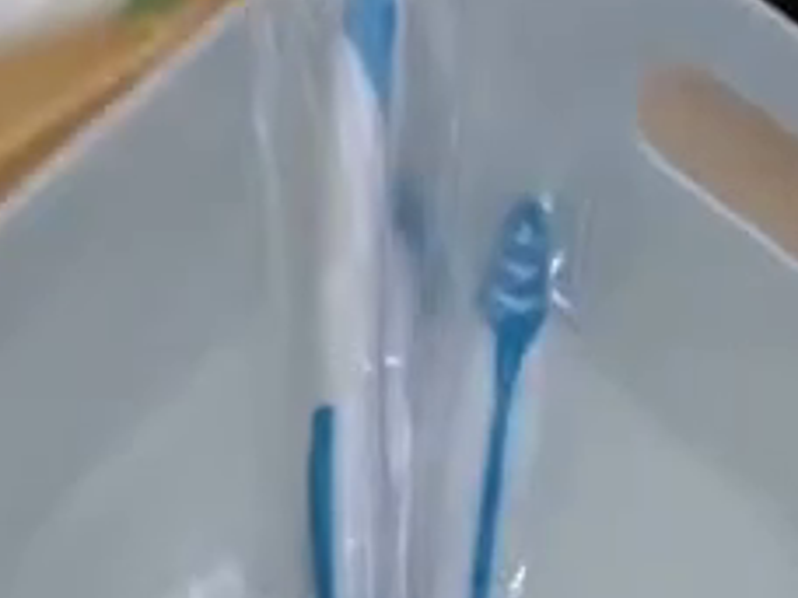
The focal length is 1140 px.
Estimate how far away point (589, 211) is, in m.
0.196
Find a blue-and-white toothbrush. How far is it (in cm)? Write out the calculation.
Location: (519, 281)
Endpoints: (469, 578), (534, 195)
Apparent span = sqrt((534 - 469)^2 + (578 - 195)^2) = 388 px
Actual span: about 6.8 cm
Distance = focal length * actual span / apparent span = 1140 * 6.8 / 388 = 20.0 cm
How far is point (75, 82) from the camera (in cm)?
20.7
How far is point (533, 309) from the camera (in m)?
0.206
